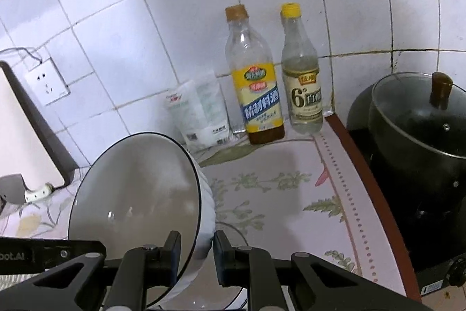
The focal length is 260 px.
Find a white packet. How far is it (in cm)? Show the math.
Position in the image: (196, 106)
Endpoints: (186, 81), (213, 145)
Apparent size = sqrt((213 - 186)^2 + (145 - 81)^2) = 69 px
Actual size: about 13.6 cm
Depth = focal length * actual size / apparent size = 260 * 13.6 / 69 = 51.2 cm
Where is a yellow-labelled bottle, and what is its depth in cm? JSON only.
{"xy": [248, 52], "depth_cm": 38.7}
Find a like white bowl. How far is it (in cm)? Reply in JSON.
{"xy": [145, 188], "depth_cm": 17.4}
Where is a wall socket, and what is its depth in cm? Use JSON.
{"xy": [45, 81], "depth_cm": 47.7}
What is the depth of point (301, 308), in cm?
7.0
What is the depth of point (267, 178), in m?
0.437
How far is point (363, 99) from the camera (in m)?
0.466
